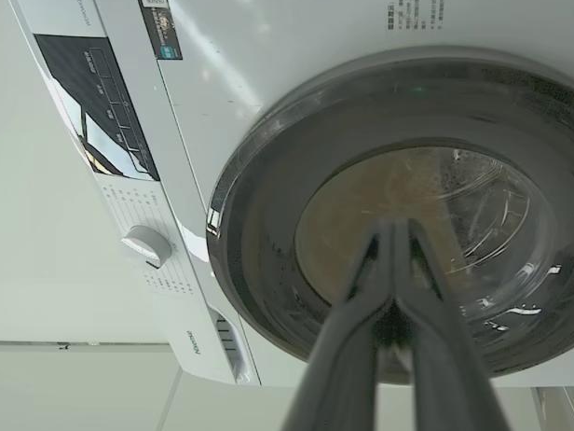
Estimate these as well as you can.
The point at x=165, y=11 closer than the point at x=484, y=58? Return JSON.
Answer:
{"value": false}
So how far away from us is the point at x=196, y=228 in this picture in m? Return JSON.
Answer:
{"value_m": 0.561}
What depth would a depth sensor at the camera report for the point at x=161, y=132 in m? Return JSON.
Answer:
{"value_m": 0.486}
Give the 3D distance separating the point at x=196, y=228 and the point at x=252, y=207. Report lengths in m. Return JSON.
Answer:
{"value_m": 0.117}
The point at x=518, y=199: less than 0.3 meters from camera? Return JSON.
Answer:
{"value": false}
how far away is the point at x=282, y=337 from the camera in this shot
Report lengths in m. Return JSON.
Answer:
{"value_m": 0.611}
